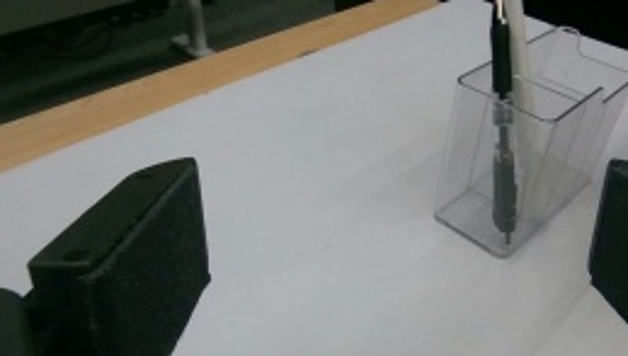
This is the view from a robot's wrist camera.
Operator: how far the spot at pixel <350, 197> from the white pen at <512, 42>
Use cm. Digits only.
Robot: 14.7
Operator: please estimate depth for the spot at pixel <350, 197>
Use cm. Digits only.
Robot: 37.4
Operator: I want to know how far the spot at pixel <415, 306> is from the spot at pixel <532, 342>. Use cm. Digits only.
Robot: 6.7
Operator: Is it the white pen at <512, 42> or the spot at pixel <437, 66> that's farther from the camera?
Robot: spot at pixel <437, 66>
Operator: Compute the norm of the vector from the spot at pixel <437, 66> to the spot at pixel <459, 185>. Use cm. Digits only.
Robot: 24.6
